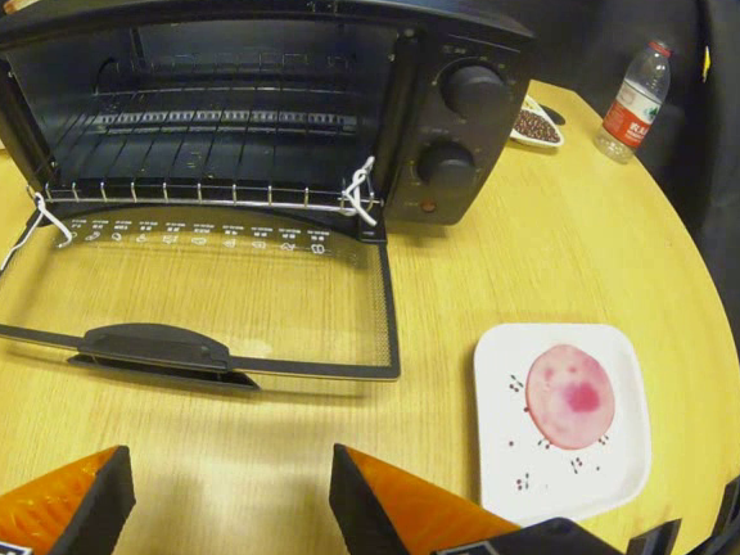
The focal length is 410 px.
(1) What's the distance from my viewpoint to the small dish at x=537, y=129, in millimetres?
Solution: Approximately 466 mm.
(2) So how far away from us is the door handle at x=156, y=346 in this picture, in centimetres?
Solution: Close to 19.2 cm.
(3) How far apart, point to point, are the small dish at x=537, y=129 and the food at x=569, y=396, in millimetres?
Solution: Looks like 375 mm.
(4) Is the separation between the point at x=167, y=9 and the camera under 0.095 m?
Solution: no
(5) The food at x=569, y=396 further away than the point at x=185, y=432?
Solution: yes
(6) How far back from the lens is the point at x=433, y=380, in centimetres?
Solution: The depth is 25.2 cm.
